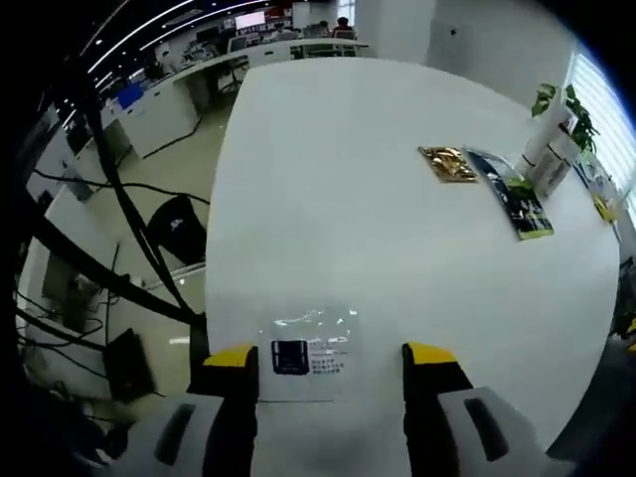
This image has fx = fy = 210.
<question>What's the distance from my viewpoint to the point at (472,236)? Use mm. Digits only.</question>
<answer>158</answer>
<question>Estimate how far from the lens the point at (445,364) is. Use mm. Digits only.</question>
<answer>79</answer>
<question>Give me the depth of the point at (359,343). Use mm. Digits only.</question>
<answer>120</answer>
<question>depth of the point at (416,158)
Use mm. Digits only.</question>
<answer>207</answer>
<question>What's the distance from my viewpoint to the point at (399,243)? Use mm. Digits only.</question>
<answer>154</answer>
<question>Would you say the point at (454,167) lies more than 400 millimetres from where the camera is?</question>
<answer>No</answer>
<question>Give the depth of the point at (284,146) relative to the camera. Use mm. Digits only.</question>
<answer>216</answer>
